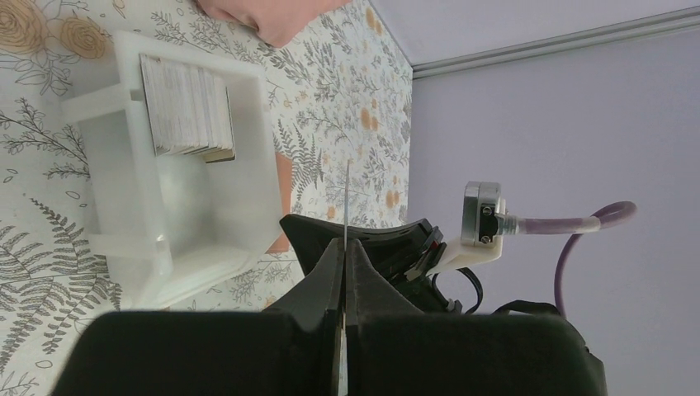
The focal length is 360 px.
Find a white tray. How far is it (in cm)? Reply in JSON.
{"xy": [186, 228], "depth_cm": 31.4}
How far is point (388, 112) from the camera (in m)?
0.74
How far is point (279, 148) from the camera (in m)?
0.43
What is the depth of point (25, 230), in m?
0.22
